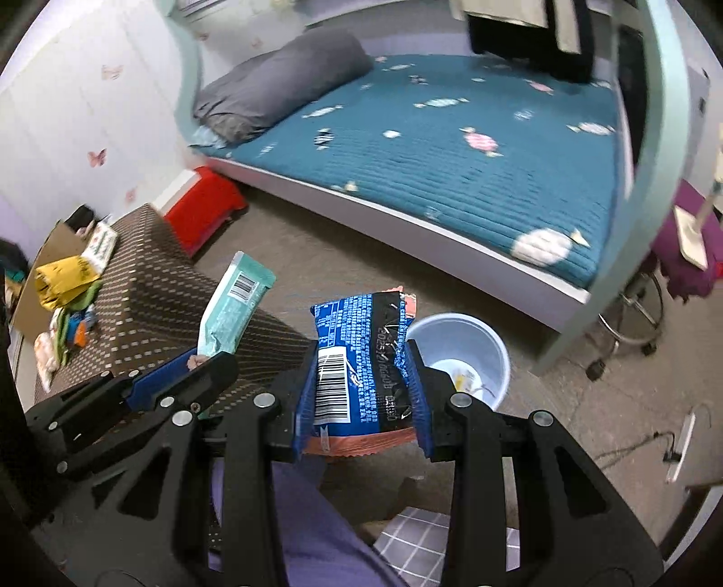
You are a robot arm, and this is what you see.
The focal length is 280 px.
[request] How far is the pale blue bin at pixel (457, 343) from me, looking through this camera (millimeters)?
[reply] 657 millimetres
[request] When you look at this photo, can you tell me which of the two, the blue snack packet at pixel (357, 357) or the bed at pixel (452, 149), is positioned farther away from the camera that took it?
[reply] The bed
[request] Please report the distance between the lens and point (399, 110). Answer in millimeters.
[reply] 807 millimetres
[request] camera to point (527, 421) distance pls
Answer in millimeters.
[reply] 65 millimetres
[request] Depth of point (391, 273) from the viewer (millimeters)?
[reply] 983 millimetres
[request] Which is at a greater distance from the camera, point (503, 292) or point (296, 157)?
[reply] Point (296, 157)
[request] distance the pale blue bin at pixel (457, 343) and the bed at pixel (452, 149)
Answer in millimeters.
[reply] 476 millimetres
